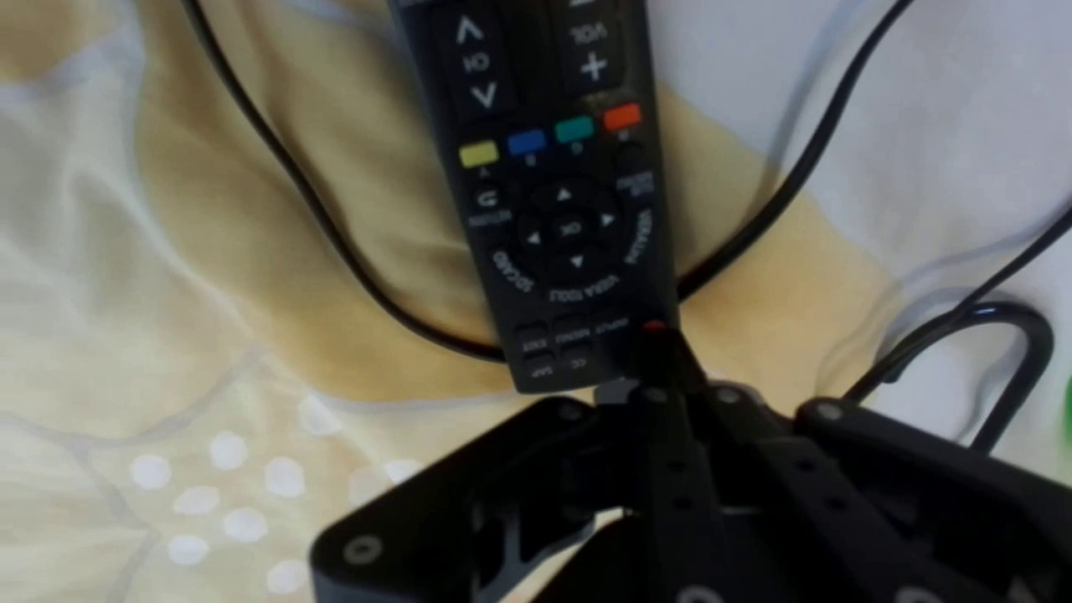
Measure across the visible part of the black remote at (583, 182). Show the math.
Actual size: about 4.8 cm
Edge pixels: (455, 197), (663, 174)
Size in pixels = sqrt((663 - 455)^2 + (197 - 174)^2) = 209 px
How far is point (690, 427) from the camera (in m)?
0.118
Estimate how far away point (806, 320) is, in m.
0.187
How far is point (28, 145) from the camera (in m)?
0.127
